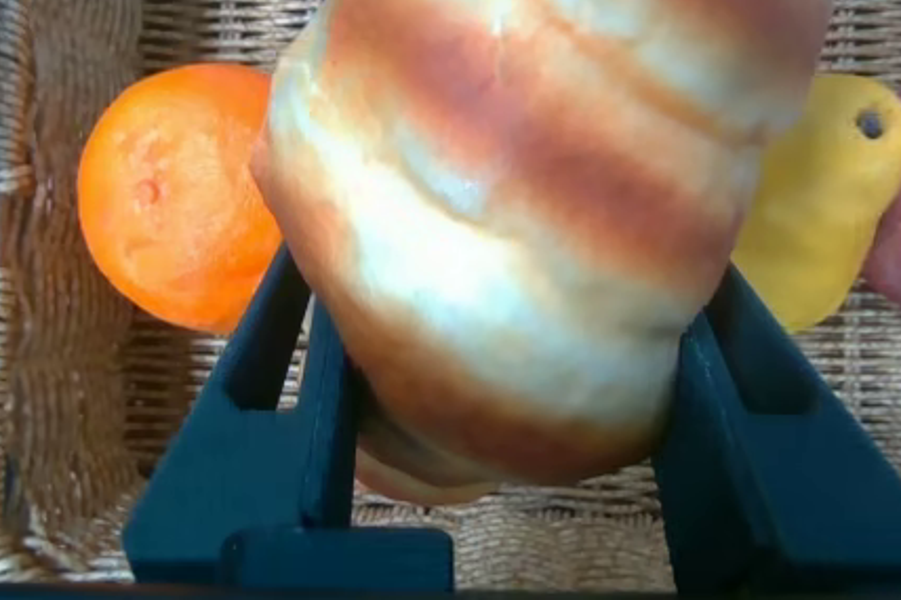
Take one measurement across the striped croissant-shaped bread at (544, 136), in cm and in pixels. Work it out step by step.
Real span ≈ 5.6 cm
Opposite edges: (301, 33), (740, 220)
Span in pixels = sqrt((740 - 301)^2 + (220 - 33)^2) = 477 px
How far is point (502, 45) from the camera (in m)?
0.07
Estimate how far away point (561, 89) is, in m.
0.07
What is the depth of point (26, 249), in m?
0.17
